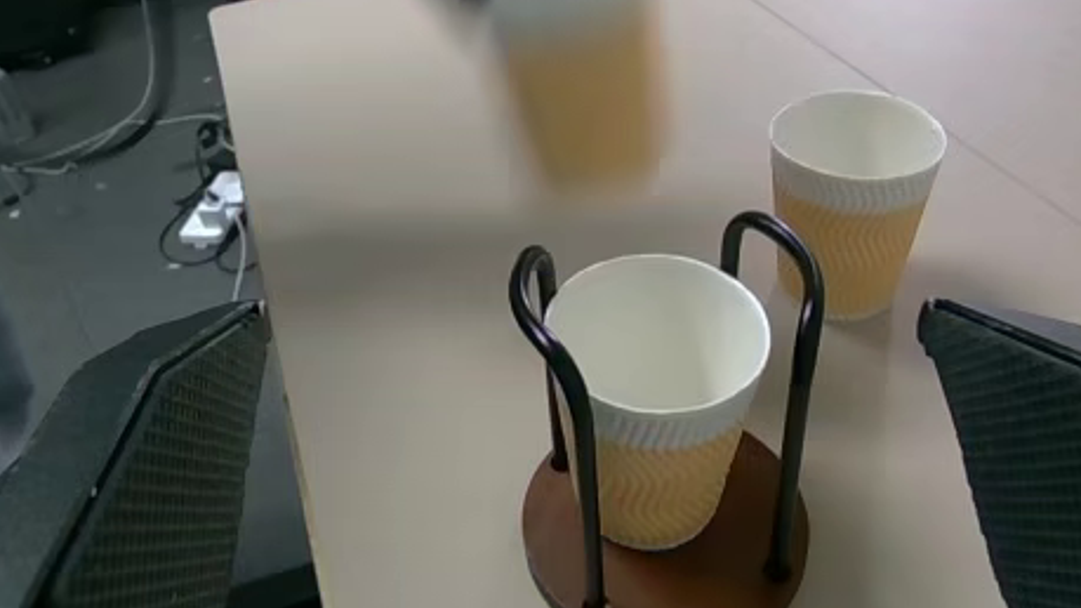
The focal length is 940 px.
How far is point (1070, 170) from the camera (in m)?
0.486
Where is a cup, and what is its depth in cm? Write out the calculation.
Position in the image: (863, 192)
Opposite edges: (773, 176), (917, 227)
Apparent span = sqrt((917 - 773)^2 + (227 - 176)^2) = 153 px
True span: about 6.1 cm
Depth = focal length * true span / apparent span = 940 * 6.1 / 153 = 37.5 cm
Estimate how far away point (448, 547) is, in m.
0.344
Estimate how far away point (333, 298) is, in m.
0.466
